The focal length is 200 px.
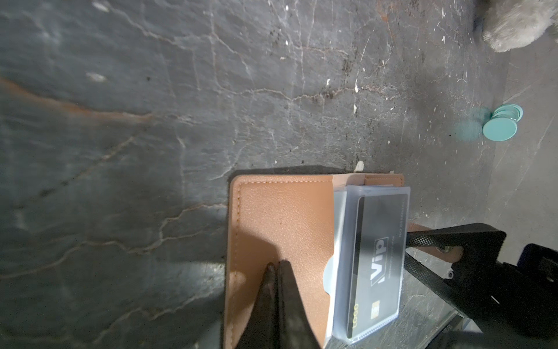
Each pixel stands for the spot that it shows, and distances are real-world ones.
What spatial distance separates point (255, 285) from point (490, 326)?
0.174 m

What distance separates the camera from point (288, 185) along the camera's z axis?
0.098 meters

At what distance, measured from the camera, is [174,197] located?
0.237ft

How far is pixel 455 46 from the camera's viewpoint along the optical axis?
9.70 inches

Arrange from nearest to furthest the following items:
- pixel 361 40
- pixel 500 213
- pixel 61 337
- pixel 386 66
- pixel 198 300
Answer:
pixel 61 337 < pixel 198 300 < pixel 361 40 < pixel 386 66 < pixel 500 213

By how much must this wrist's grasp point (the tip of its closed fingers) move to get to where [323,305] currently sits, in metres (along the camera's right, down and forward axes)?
(0.027, 0.026, 0.021)

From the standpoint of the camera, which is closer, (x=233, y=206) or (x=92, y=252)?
(x=92, y=252)

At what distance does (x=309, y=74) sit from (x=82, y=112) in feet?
0.309

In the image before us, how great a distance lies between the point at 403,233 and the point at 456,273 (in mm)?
61

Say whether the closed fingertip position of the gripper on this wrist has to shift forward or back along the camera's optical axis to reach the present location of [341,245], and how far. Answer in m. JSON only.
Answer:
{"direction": "forward", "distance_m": 0.028}

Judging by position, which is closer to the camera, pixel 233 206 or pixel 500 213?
pixel 233 206

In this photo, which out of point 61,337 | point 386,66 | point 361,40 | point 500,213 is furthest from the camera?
point 500,213

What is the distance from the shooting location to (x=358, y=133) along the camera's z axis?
0.137 meters

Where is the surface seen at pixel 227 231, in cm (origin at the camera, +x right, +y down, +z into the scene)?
(-2.2, 2.7, 8.6)

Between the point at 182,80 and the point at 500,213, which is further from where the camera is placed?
the point at 500,213

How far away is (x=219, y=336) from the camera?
0.088 metres

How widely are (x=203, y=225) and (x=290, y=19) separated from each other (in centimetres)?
9.8

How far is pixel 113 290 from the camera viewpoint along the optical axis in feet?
0.210

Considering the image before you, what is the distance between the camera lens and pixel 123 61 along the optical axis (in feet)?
0.198

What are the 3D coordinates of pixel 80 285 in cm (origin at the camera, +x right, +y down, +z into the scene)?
(-6.0, 3.4, 5.9)

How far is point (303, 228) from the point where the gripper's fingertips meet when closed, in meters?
0.026

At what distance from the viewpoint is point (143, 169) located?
6.6cm

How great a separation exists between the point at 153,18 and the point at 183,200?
0.191 feet

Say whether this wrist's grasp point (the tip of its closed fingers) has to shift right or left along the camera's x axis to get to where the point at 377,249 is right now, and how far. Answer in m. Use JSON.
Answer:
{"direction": "right", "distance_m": 0.065}

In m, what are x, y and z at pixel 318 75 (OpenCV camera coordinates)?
(0.022, -0.047, 0.110)

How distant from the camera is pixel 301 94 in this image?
104 mm

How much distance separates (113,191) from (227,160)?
0.038 metres
